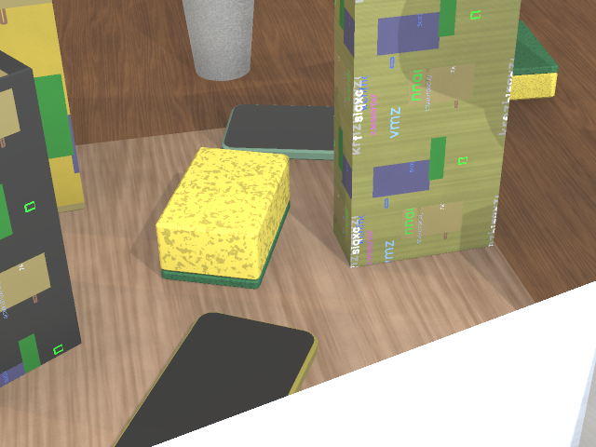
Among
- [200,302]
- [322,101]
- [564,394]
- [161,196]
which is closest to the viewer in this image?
[564,394]

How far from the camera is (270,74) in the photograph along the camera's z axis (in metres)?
0.838

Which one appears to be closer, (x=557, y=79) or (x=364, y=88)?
(x=364, y=88)

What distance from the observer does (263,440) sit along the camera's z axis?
340mm

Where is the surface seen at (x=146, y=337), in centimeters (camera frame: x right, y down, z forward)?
(-8.4, 6.4, 55.7)

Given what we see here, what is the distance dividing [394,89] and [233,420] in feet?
0.860

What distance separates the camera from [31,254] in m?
0.503

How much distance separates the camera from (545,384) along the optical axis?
0.403 meters

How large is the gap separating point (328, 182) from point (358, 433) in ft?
1.128

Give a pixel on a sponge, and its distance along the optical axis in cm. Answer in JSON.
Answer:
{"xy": [224, 218], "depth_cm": 58.3}

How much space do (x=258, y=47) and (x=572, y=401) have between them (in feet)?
1.772

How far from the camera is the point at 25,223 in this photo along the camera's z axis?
1.617ft

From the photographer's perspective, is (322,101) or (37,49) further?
(322,101)

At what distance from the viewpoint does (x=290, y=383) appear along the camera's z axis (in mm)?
513

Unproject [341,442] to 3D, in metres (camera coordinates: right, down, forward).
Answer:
(0.016, 0.079, 0.361)

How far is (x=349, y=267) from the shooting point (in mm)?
608

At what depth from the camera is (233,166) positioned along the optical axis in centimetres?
63.2

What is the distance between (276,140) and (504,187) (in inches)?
6.55
